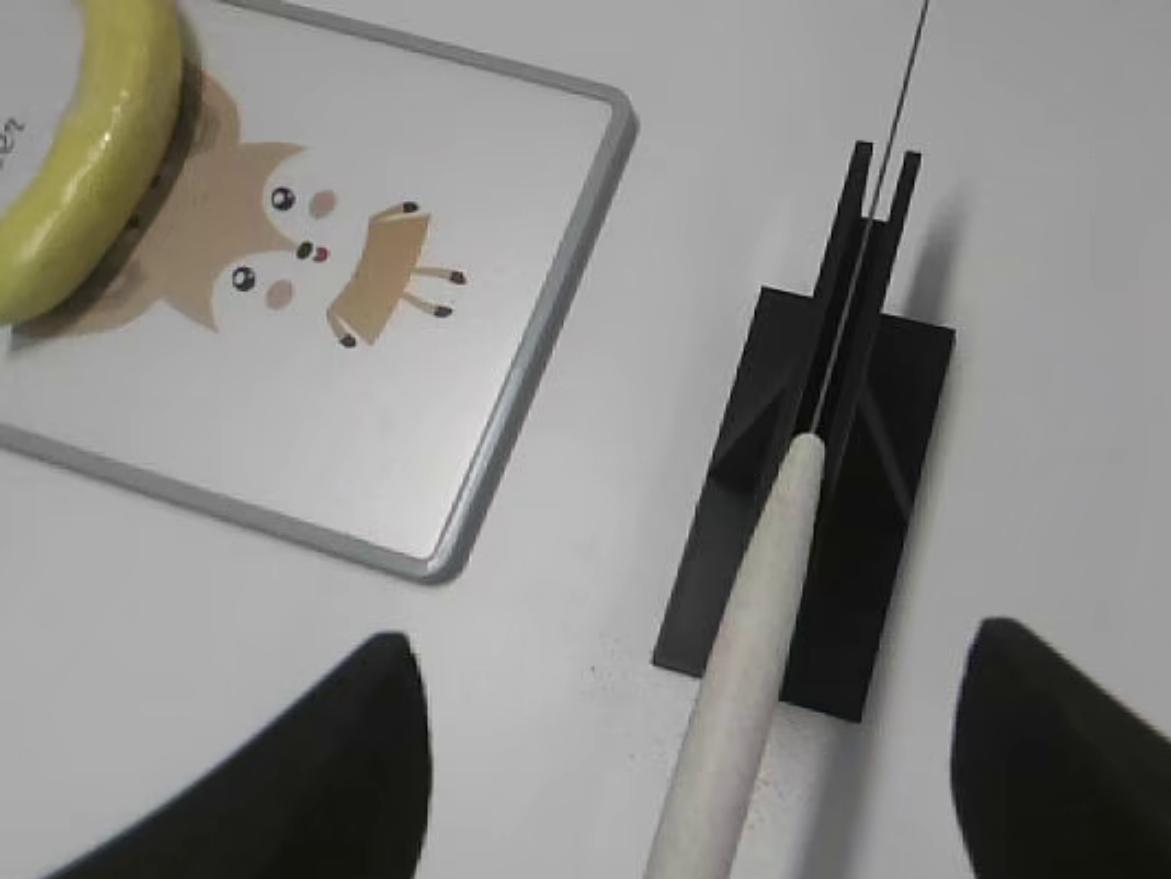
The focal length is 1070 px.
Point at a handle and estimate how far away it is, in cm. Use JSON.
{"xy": [718, 761], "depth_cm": 24.2}
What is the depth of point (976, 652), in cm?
11.2
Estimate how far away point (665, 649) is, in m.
0.39
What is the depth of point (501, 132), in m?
0.45
